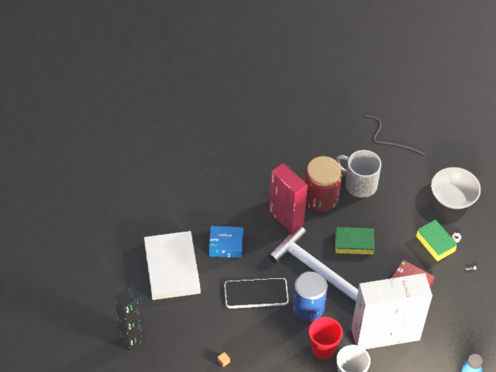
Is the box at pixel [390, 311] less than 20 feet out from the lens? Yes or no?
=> yes
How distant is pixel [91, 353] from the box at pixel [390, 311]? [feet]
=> 2 feet
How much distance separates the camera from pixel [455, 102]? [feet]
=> 11 feet
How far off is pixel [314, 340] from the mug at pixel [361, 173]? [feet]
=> 2 feet
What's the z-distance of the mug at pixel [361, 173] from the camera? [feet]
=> 10 feet
